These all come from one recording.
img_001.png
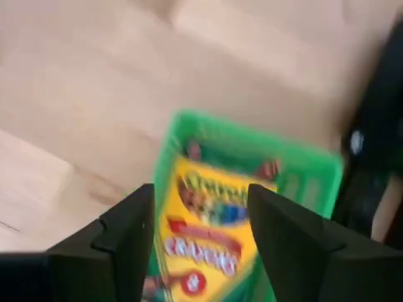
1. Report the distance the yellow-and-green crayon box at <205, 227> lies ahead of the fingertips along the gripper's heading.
Approximately 6.0 cm.
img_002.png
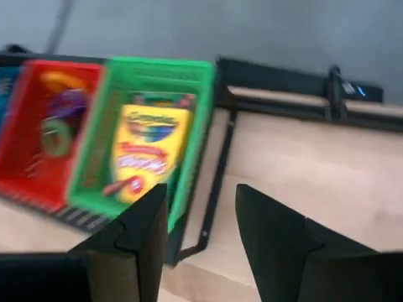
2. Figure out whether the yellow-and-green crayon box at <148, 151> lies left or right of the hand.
Left.
